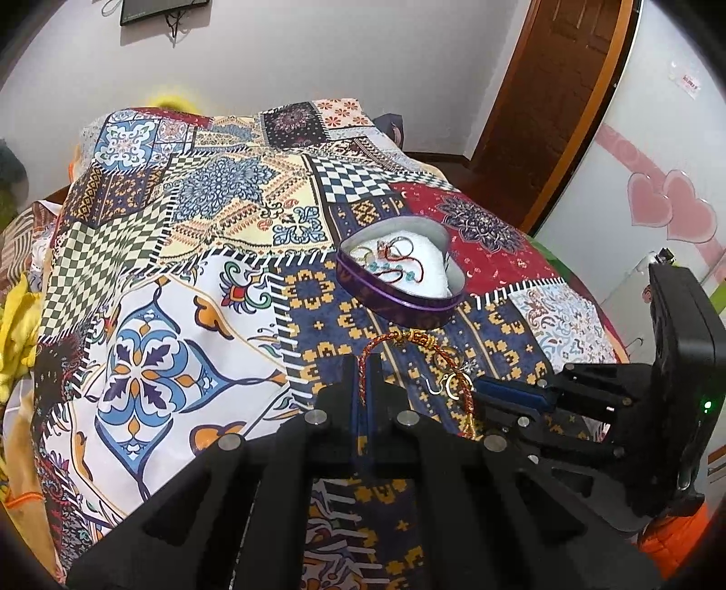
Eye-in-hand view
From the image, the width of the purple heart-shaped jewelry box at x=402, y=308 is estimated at 8.5 cm.
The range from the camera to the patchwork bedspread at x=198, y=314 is 15.6 cm.
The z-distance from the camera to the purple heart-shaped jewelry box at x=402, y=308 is 19.2 cm.
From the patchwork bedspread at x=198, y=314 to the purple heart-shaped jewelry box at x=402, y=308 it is 13.8 cm.
